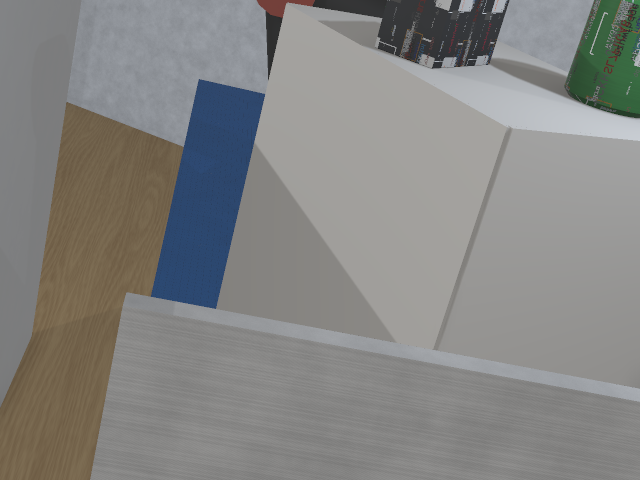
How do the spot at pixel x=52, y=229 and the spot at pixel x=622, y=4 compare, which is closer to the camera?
the spot at pixel x=622, y=4
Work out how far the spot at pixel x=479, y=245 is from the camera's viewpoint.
about 30.8 in
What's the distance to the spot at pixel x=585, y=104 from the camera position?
about 36.3 in
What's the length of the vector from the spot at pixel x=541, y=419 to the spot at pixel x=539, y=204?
about 8.0 in
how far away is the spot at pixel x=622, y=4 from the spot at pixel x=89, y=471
about 76.1 in
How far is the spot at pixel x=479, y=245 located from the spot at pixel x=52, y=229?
about 121.9 in
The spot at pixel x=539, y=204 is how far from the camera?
about 31.3 in
